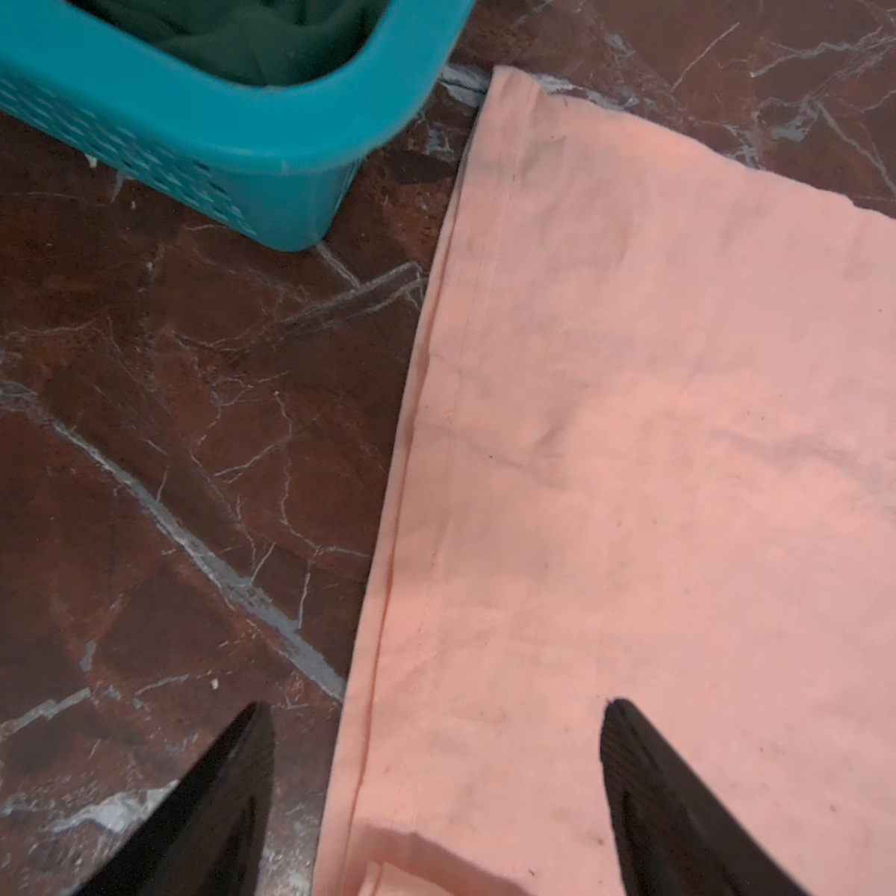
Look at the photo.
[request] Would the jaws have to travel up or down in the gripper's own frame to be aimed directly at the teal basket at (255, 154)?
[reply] up
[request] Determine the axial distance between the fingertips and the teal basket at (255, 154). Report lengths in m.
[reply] roughly 0.034m
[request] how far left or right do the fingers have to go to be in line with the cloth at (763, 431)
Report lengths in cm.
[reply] right 13.9cm
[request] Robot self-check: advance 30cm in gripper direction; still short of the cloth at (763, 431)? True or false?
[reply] false
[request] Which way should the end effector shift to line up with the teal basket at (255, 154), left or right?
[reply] left
